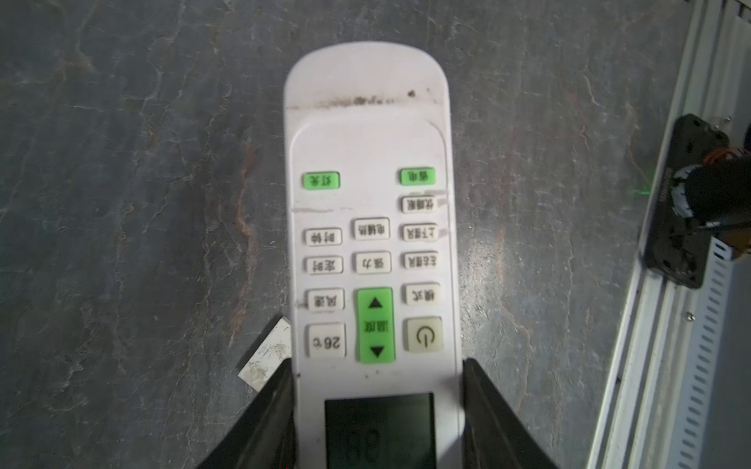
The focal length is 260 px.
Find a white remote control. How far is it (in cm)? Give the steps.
Position in the image: (368, 227)
Opposite edges: (289, 259), (456, 253)
Span in pixels = √((456 - 289)² + (259 - 253)²) = 167 px
True span ≈ 5.3 cm
Distance from the camera = focal length · true span / span in pixels = 260 · 5.3 / 167 = 8.3 cm
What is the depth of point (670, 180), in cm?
31.6
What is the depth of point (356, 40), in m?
0.285
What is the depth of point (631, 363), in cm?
28.9
